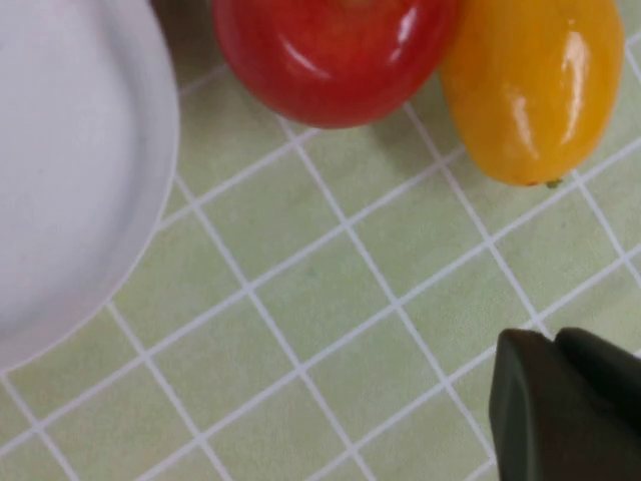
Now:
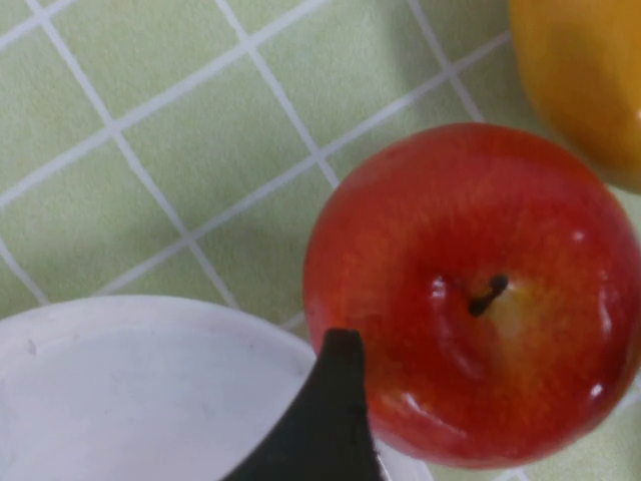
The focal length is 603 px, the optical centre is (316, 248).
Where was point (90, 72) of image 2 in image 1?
out of view
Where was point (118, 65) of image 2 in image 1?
out of view
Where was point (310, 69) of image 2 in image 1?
out of view
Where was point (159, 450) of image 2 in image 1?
out of view
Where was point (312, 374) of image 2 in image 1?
on the gripper
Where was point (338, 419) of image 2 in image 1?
on the gripper
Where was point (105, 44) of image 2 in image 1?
out of view
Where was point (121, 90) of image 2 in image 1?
out of view
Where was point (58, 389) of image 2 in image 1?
out of view
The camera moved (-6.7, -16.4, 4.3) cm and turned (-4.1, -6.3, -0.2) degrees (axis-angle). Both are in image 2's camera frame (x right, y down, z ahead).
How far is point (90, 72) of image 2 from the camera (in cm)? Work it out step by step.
In image 1: out of view, so can't triangulate
Depth by eye ≈ 18.6 cm
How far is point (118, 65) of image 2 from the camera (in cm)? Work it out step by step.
In image 1: out of view, so can't triangulate
Depth by eye ≈ 18.6 cm
